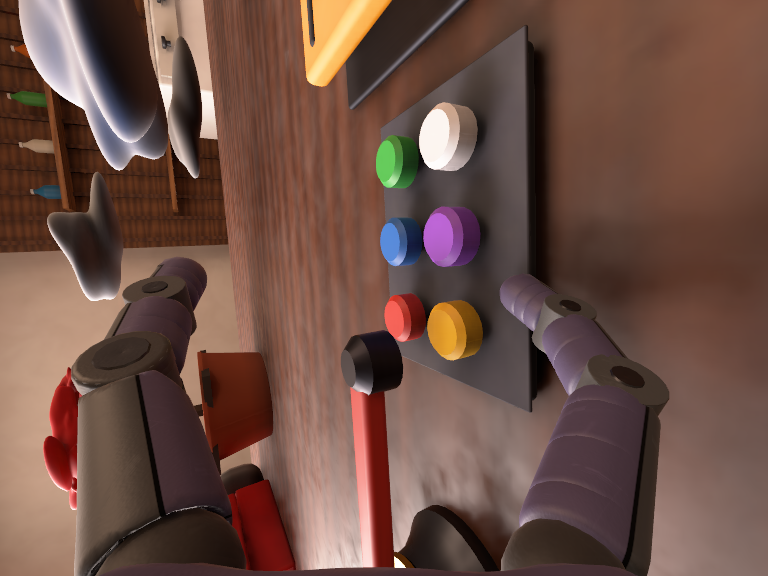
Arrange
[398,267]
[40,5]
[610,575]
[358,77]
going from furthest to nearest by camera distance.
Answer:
1. [40,5]
2. [358,77]
3. [398,267]
4. [610,575]

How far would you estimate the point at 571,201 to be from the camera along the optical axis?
129 millimetres

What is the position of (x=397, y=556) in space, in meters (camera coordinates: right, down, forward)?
(0.008, 0.161, 0.204)

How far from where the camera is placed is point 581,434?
7.0cm

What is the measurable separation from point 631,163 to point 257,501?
1.06m

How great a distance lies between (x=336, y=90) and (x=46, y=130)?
3568mm

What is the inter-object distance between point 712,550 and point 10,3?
4242mm

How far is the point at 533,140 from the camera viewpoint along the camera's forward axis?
137mm

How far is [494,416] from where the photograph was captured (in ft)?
0.58

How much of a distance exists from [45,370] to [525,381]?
4098 mm

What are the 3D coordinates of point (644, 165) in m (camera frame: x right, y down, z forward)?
(0.083, -0.039, 0.108)

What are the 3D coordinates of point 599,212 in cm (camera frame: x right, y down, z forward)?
(7.7, -2.7, 12.1)

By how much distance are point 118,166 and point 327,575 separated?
73.4cm

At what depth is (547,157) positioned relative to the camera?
136 mm

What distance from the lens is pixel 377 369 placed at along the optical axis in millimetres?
155

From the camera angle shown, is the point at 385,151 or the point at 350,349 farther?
the point at 385,151

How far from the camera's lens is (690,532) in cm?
10.7

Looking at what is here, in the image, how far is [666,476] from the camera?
0.11 metres

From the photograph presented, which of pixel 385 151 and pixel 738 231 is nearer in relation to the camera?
pixel 738 231

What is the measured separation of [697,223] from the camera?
98 millimetres

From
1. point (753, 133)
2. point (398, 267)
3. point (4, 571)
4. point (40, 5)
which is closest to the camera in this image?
point (753, 133)

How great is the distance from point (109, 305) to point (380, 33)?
12.513 feet

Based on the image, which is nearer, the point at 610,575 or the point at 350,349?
the point at 610,575
